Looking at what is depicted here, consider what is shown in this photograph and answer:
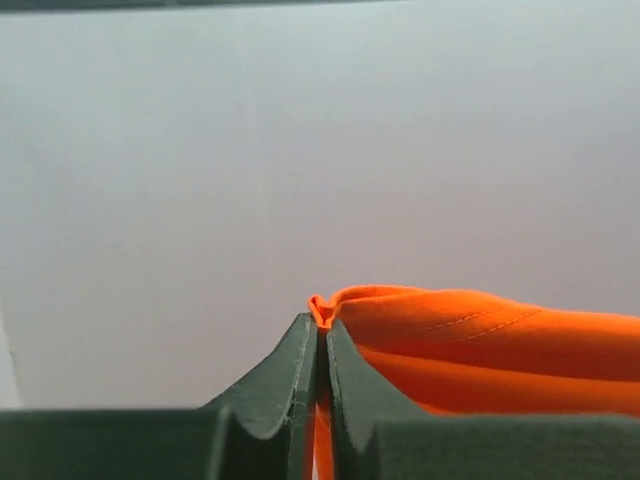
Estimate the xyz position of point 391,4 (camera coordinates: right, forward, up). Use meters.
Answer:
(0.107, 0.748, 0.352)

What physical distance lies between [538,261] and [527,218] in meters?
0.07

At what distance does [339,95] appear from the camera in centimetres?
75.0

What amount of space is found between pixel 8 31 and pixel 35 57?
4.8 cm

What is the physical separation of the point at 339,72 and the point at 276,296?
352mm

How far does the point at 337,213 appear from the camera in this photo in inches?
30.02

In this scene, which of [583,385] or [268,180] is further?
[268,180]

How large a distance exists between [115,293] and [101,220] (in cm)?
11.1

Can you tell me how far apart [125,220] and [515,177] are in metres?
0.61

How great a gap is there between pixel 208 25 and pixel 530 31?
49.7cm

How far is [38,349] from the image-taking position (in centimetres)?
72.1

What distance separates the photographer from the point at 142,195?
28.72 inches

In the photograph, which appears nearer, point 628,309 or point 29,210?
point 29,210

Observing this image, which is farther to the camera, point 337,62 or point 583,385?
point 337,62

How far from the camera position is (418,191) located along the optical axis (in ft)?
2.55

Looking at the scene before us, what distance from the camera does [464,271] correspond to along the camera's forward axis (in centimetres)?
79.7

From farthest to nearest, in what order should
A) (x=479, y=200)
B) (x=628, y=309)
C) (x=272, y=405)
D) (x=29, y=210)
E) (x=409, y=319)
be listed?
(x=628, y=309)
(x=479, y=200)
(x=29, y=210)
(x=409, y=319)
(x=272, y=405)

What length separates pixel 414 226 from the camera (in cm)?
78.0

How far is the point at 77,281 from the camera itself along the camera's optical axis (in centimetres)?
72.5

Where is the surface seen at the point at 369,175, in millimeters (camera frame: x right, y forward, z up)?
(77, 764, 100)

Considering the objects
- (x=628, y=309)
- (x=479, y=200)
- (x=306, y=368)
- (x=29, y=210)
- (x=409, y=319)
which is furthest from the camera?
(x=628, y=309)

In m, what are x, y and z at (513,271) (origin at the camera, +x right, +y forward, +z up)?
(0.322, 0.809, -0.052)

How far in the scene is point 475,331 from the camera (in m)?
0.15
